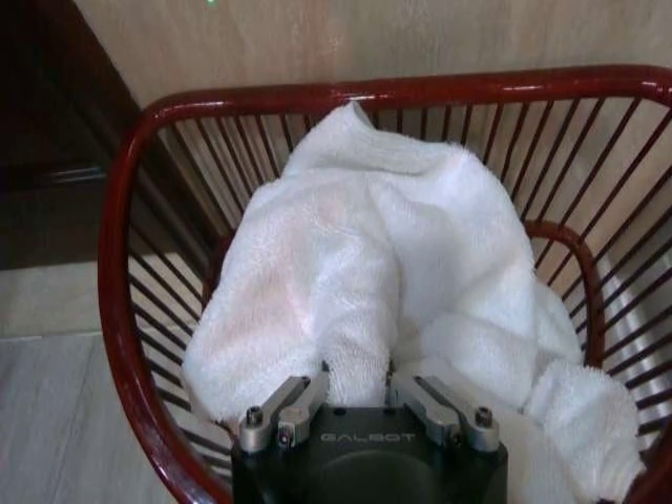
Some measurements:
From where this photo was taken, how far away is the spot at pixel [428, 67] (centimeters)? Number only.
26.9
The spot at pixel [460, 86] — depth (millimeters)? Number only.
246
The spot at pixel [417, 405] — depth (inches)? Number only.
5.6
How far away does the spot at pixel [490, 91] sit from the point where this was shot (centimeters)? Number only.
24.6
